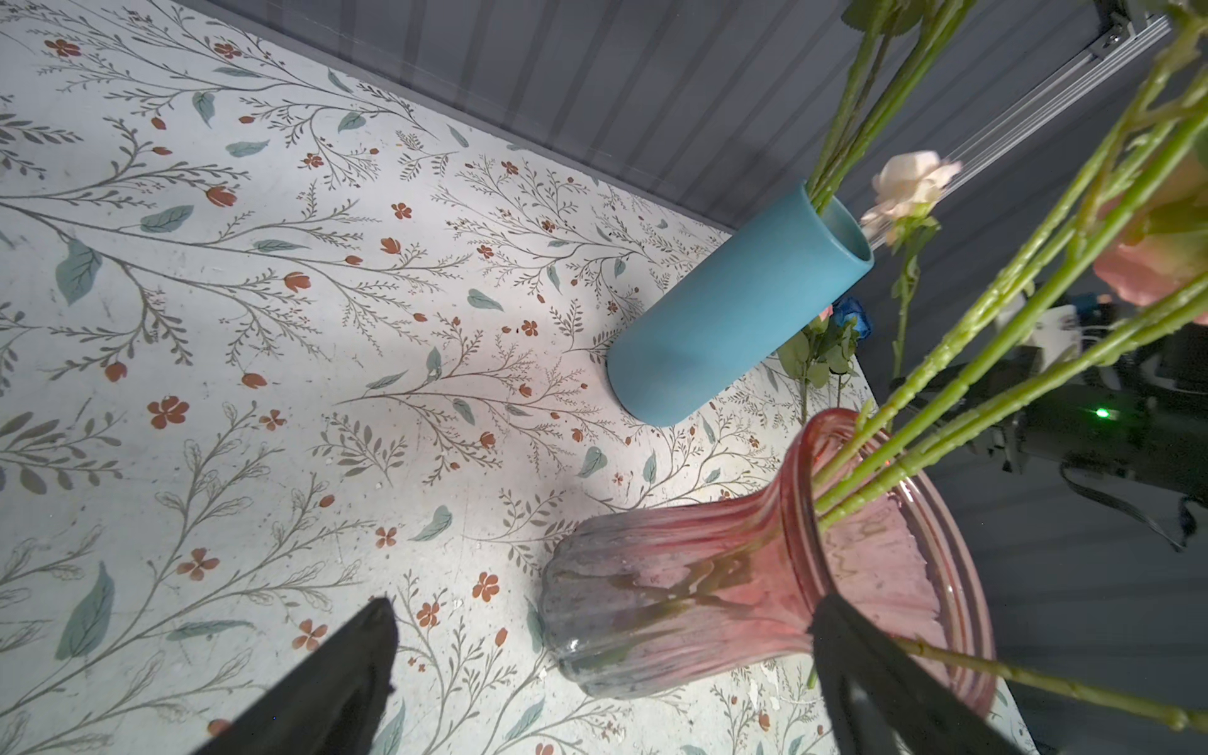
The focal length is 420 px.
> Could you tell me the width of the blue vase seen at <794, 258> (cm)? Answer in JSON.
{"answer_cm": 8.2}
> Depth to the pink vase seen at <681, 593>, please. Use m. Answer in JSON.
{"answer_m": 0.196}
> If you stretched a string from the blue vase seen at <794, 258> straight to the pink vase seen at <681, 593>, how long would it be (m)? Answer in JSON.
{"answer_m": 0.195}
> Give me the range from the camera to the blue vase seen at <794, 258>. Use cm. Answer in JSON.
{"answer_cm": 26.3}
